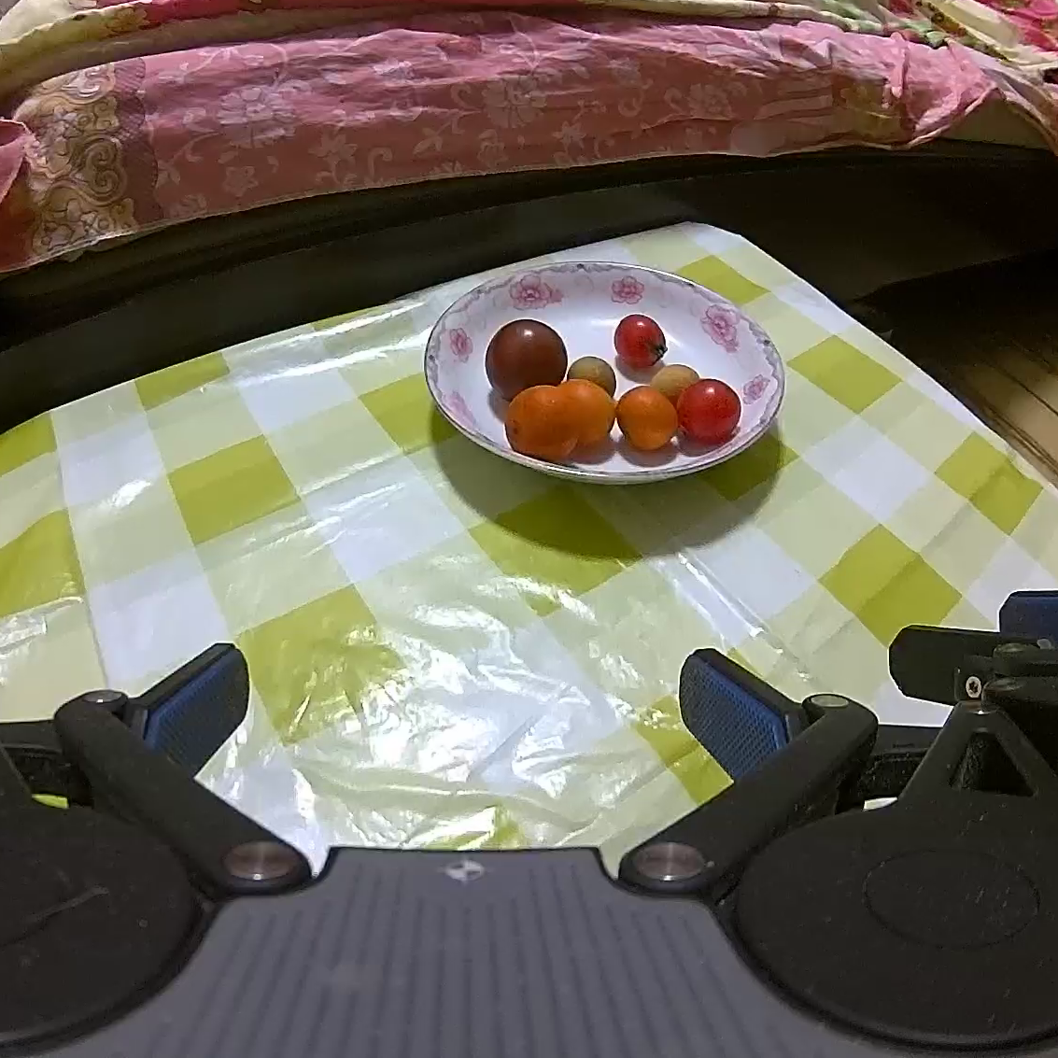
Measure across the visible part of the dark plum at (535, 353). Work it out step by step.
Real size ≈ 4.0 cm
Opposite edges: (486, 369), (563, 344)
Size in pixels = √((563 - 486)² + (369 - 344)²) = 81 px
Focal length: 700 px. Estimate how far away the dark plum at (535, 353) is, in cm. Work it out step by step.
Distance = focal length · real size / size in pixels = 700 · 4.0 / 81 = 34.6 cm
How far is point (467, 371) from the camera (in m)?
0.356
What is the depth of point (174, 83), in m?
0.329
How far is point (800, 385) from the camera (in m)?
0.358
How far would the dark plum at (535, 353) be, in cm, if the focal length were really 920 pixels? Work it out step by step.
Distance = focal length · real size / size in pixels = 920 · 4.0 / 81 = 45.4 cm
